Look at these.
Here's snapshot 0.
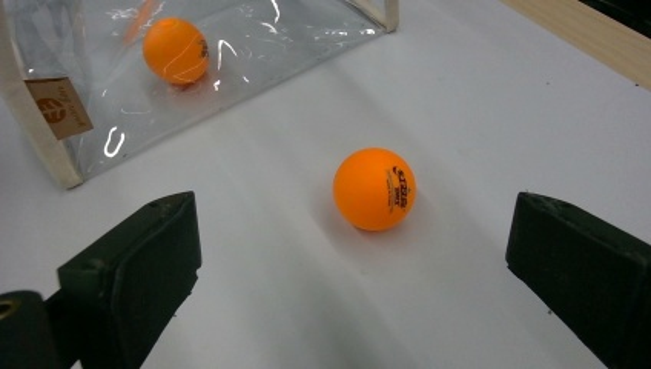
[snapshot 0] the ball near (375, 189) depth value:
14.6 cm.
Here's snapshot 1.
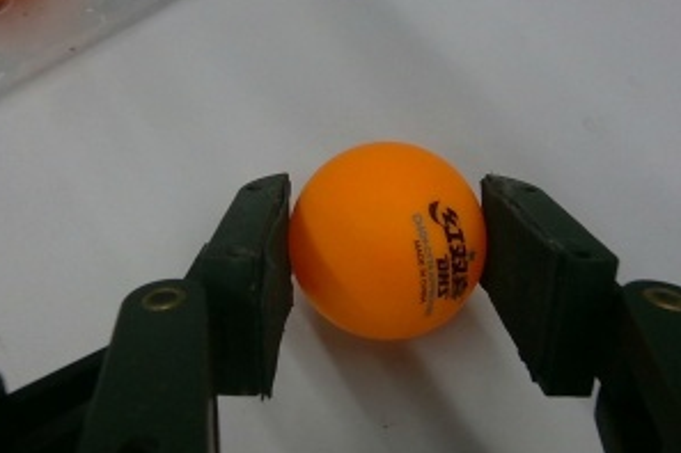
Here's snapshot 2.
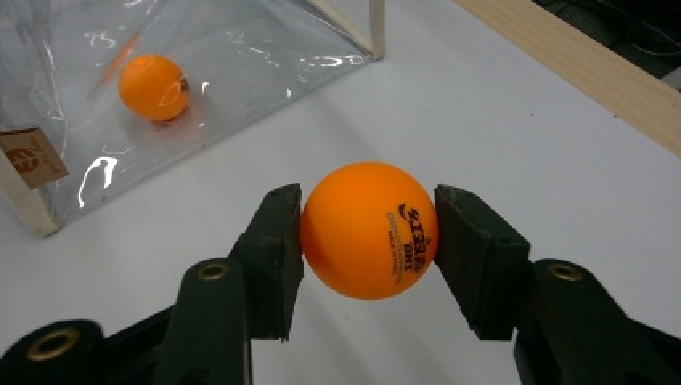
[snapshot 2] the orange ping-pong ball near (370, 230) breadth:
3.2 cm.
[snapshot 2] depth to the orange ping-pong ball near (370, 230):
7.3 cm.
